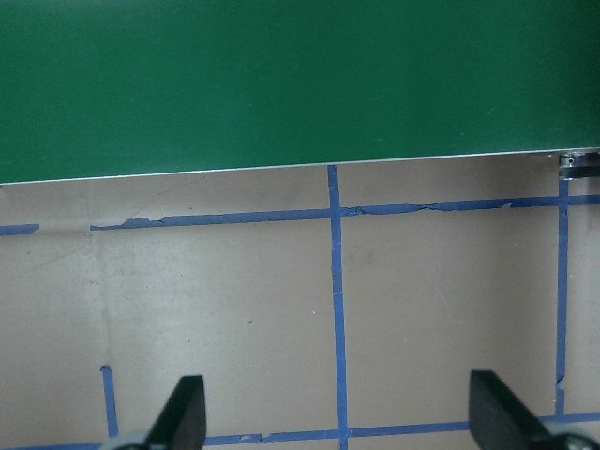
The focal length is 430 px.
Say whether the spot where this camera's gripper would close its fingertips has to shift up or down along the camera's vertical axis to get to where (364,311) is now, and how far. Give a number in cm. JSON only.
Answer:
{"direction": "down", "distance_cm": 3.4}

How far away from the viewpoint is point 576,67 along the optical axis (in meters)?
0.364

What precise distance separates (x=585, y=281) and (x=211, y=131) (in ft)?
1.345

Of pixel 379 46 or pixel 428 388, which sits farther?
pixel 428 388

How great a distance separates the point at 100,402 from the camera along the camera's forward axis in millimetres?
457

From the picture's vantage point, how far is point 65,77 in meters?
0.359

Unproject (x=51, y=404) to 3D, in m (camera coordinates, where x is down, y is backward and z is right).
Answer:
(0.193, -0.455, -0.269)

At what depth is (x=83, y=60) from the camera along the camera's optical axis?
35.7 centimetres

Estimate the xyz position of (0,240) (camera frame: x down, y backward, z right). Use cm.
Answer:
(1.9, -43.8, -31.0)

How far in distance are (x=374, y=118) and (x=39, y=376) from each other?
0.428m

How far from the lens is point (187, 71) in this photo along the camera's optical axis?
0.359m

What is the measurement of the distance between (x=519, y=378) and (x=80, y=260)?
0.479 m

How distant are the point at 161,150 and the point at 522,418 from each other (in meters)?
0.328

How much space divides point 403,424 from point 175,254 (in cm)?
30.3

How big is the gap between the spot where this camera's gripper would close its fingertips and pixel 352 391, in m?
0.328

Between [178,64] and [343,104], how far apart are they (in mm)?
141

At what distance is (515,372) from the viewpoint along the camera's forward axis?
1.521 feet

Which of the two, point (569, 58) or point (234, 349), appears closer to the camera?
point (569, 58)

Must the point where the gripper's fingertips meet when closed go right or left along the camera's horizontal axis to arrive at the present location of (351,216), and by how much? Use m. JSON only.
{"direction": "right", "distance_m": 0.036}

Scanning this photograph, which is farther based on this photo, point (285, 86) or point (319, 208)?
point (319, 208)

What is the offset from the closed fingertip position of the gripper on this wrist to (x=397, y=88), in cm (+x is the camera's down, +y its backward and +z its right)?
(-17.2, -20.2, 6.6)

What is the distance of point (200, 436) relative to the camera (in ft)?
0.450

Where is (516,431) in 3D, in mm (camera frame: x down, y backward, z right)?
(55, -114, 55)

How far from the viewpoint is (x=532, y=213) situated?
0.447 metres

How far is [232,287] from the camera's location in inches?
17.65
